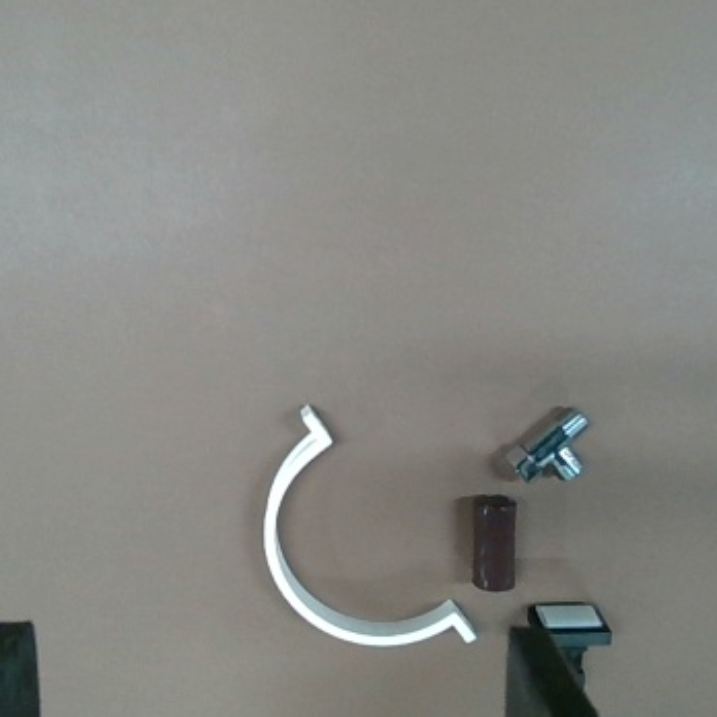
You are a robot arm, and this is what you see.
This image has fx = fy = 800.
Operator: Looking down the gripper's axis, how far ahead of the tips is the white curved clip?
A: 48.9 in
B: 15.2 in
C: 27.3 in
D: 8.5 in
Robot: B
Operator: Should the hand be moved left or right to match up with the white curved clip?
A: right
B: left
Robot: A
